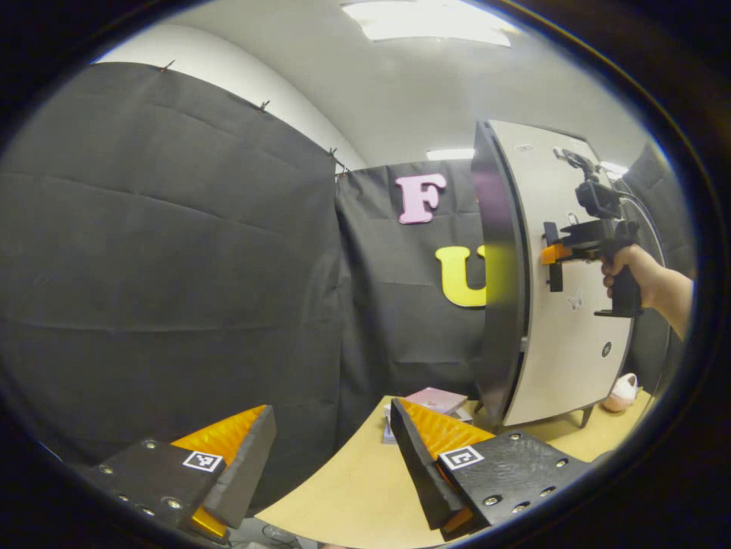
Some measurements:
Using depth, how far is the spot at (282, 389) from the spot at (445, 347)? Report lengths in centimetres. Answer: 77.9cm
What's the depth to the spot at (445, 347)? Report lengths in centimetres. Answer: 109.3cm
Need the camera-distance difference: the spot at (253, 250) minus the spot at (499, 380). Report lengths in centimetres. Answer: 30.8cm
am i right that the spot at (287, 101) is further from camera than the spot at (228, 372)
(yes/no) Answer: Yes
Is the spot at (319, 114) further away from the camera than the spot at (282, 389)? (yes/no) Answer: Yes
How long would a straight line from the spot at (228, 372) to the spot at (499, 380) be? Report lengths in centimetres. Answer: 81.6cm
